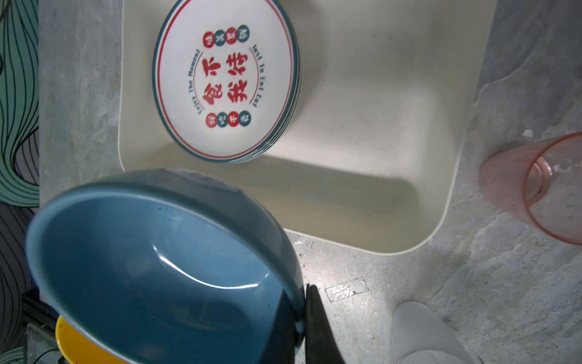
> What's the distance to the plastic bin at (362, 142) from the camera position?
243 mm
> Depth order question: does the pink translucent cup at (535, 189) come after the blue bowl at (151, 267) going away from the camera? Write 1 for yes and 0 for no.
1
> How far does the camera sit from the spot at (69, 156)?
398 mm
> The spot at (122, 305) and the spot at (199, 146): which is further from the camera?
The spot at (199, 146)
